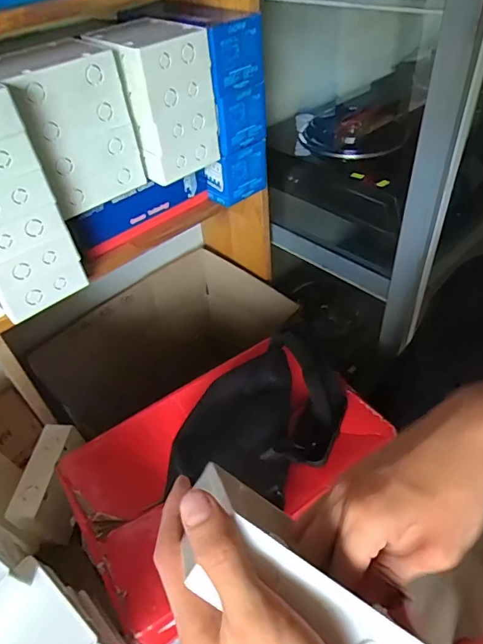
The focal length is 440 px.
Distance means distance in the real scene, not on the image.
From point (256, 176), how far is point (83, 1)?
32.4 centimetres

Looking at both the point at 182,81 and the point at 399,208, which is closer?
the point at 182,81

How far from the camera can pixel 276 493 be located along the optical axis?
46.2cm

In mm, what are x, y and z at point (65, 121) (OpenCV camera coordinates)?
(-203, -230, 510)

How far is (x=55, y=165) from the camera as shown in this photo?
52.4cm

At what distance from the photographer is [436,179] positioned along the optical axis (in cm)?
56.5

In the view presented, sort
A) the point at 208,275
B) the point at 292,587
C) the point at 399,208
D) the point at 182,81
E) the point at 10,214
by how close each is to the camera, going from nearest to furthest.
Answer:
1. the point at 292,587
2. the point at 10,214
3. the point at 182,81
4. the point at 399,208
5. the point at 208,275

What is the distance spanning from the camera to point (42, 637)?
36.2 cm

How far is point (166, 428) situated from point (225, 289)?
1.534ft

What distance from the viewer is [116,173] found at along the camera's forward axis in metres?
0.582

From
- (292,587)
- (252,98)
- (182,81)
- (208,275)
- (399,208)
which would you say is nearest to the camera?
(292,587)

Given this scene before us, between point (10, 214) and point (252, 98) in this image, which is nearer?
point (10, 214)

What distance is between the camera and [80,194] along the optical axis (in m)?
0.561

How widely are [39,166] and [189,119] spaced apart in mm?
209

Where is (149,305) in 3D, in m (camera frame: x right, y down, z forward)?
(-0.196, -0.034, 0.946)

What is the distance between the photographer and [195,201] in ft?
2.322

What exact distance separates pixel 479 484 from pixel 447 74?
0.459 metres

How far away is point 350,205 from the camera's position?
0.780 m

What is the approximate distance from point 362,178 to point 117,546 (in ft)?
2.085

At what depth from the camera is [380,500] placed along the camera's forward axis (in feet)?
0.794

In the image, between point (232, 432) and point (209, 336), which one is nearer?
point (232, 432)

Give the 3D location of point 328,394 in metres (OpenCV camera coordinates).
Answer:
(0.112, 0.093, 0.569)

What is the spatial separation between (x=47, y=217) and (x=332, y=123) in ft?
1.919
